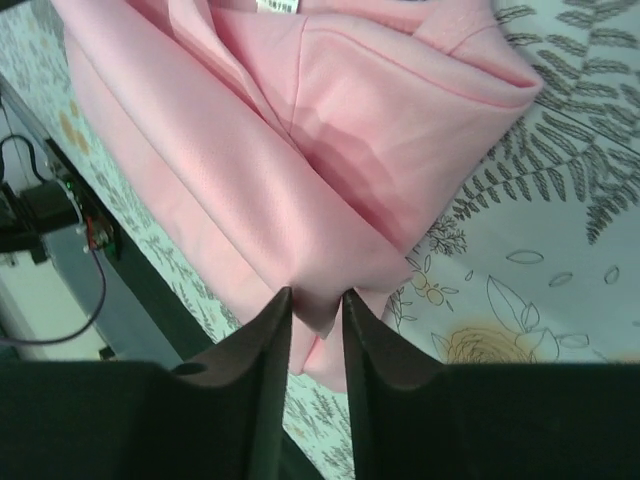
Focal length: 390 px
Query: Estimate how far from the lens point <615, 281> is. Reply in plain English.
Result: It's roughly 12.3 cm from the lens.
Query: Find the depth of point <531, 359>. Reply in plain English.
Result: Looks like 15.5 cm.
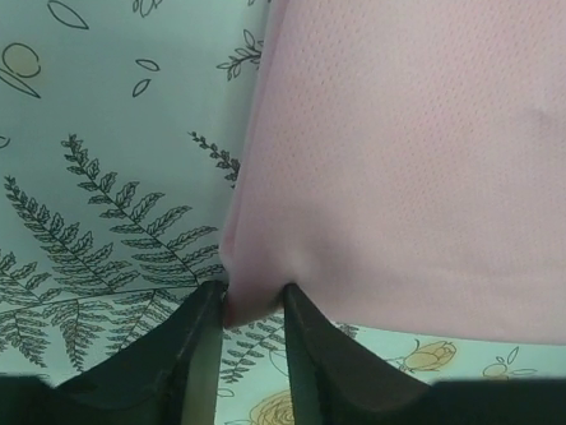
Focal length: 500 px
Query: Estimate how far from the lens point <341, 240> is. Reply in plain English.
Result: It's roughly 14.1 cm from the lens.
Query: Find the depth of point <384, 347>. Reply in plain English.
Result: Looks like 17.7 cm.
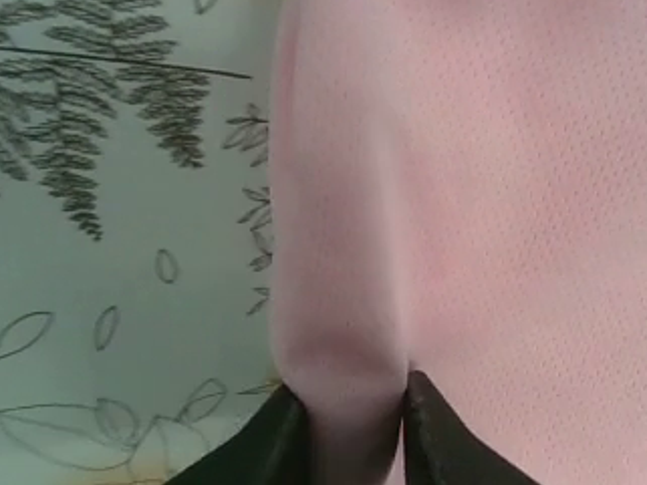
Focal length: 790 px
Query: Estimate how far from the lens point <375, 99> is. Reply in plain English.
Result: It's roughly 12.2 cm from the lens.
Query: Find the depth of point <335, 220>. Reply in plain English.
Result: Looks like 12.8 cm.
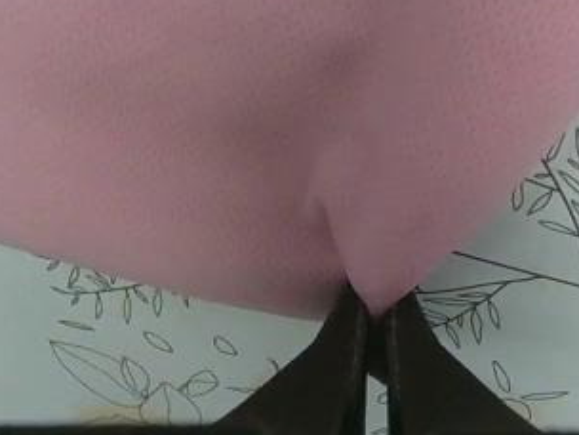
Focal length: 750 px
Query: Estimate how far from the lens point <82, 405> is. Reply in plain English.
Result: It's roughly 19.0 cm from the lens.
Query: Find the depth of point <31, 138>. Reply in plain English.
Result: Looks like 14.2 cm.
